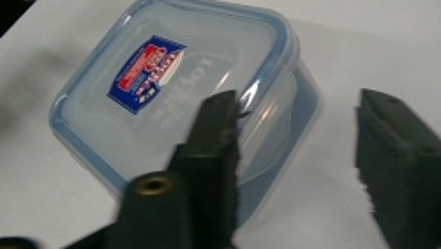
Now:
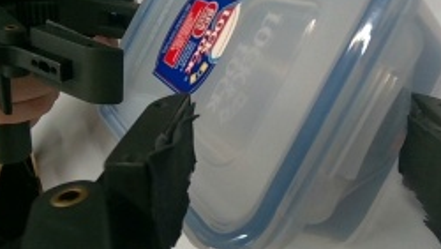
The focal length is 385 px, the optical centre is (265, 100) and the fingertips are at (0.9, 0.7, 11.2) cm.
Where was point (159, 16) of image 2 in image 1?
[115, 54]
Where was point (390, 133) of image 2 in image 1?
[274, 148]
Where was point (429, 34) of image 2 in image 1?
[304, 82]
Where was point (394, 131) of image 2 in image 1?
[277, 146]
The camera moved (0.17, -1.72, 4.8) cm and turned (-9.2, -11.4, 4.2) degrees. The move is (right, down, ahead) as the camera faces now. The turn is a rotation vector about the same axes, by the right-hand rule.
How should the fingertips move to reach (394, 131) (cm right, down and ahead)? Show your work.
Same point in image 1: (277, 146)
Lens distortion: small
Without the rotation = (277, 146) rotated by (9.2, 11.4, -4.2) degrees = (356, 80)
Parallax in y = 80 − 131 = -51 px
Pixels from centre = 80 − 100 = -20 px
Depth = (focal length × move down − pixels from centre × move ahead) ÷ parallax = (385 × (-1.72) − (-20) × 4.8) ÷ (-51) = (-662.2 − (-96)) ÷ (-51) = -566.2 ÷ (-51) = 11.1 cm
Right of the camera = (x − centre x) × depth ÷ focal length = (394 − 265) × 11.1 ÷ 385 = 3.7 cm
Down from the camera = (y − centre y) × depth ÷ focal length = (131 − 100) × 11.1 ÷ 385 = 0.9 cm
Offset = (right, down, depth) − fingertips = (3.7, 0.9, 11.1) − (0.9, 0.7, 11.2) = (2.8, 0.2, -0.1) cm
Would closing now pinch that exact spot? maybe
